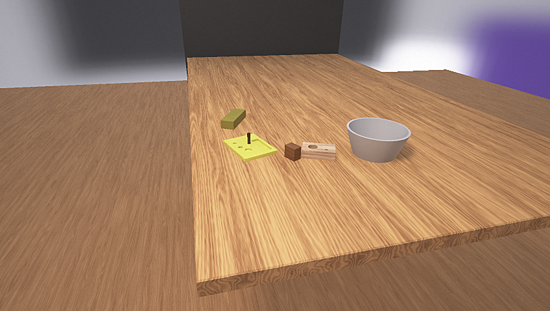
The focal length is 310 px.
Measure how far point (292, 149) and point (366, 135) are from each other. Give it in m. 0.199
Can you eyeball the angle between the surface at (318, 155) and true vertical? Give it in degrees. 1
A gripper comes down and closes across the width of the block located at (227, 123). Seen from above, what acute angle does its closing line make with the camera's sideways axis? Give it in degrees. 13
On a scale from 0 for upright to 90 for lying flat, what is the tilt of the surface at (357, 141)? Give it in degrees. 18
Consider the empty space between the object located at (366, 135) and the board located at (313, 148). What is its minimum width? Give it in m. 0.032
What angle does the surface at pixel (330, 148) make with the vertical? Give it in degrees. 89
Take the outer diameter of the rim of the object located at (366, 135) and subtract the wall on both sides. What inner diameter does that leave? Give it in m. 0.123
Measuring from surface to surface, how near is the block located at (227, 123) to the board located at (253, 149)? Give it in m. 0.062
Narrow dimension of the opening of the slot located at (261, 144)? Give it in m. 0.019
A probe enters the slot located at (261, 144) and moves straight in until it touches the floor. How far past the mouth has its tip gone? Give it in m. 0.005
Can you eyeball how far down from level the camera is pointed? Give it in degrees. 27
